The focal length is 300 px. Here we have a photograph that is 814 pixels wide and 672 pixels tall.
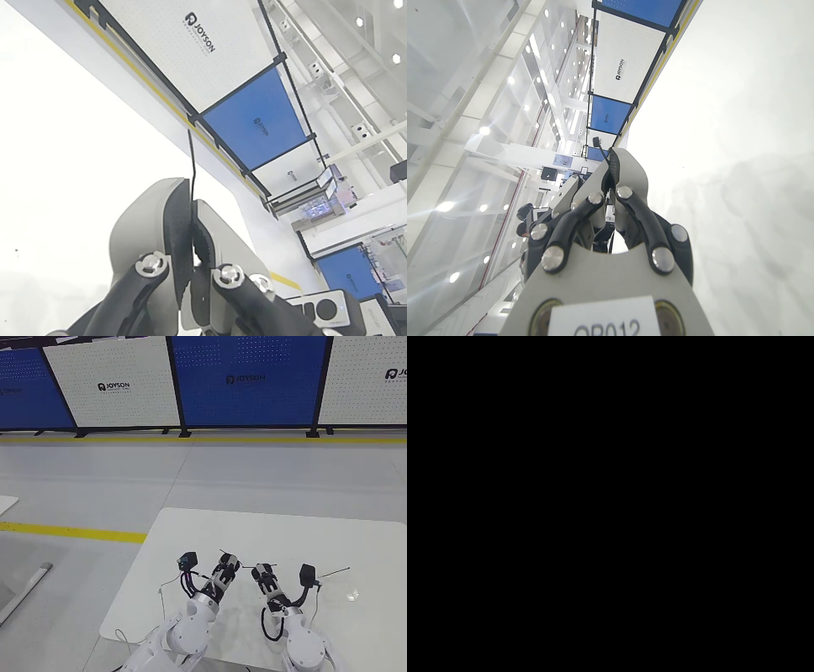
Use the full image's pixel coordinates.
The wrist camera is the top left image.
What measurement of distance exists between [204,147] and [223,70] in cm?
75.1

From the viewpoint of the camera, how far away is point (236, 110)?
2.986m

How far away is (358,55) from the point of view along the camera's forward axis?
567.2cm

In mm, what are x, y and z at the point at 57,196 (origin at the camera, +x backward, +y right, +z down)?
(-260, -140, 28)

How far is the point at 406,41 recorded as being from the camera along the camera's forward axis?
15.858 feet

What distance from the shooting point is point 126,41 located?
229.2 cm

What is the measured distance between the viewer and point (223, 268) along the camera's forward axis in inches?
3.57

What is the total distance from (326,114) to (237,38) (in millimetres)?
3767

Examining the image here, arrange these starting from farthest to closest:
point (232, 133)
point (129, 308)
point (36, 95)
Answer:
point (232, 133) → point (36, 95) → point (129, 308)

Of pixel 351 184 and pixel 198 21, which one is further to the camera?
pixel 351 184

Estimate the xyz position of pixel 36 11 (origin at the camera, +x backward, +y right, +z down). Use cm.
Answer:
(-149.9, -85.4, -78.5)

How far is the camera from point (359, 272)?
416.8 centimetres

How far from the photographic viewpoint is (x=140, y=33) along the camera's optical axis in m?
2.275

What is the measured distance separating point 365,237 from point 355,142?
6.434 feet

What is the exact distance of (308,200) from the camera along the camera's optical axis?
3867 mm

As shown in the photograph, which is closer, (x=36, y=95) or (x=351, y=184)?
(x=36, y=95)

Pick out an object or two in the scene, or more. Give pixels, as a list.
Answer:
- zip tie (194, 166)

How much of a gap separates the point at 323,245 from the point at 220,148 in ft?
7.773
